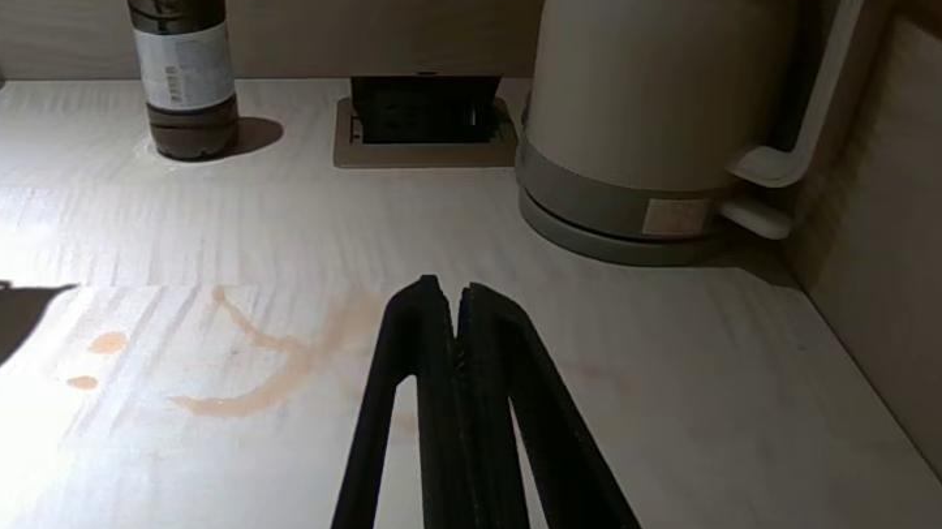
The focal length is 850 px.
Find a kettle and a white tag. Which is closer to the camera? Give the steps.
Kettle: at (666, 42), depth: about 42.3 cm
White tag: at (185, 59), depth: about 56.0 cm
Comparison: 42.3 < 56.0
Closer: kettle
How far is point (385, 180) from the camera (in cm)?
58.3
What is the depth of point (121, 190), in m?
0.571
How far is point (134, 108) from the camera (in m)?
0.680
